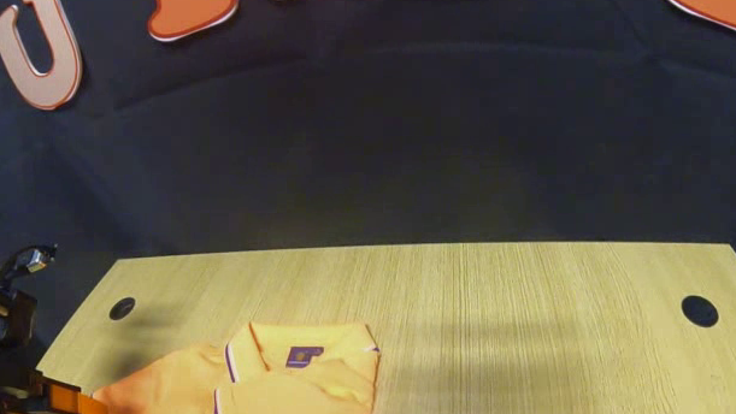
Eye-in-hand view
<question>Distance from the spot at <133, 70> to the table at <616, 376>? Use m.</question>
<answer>0.691</answer>
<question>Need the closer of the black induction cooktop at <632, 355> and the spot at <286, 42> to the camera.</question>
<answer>Black induction cooktop not found</answer>
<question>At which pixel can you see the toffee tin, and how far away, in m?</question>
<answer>Not in the image</answer>
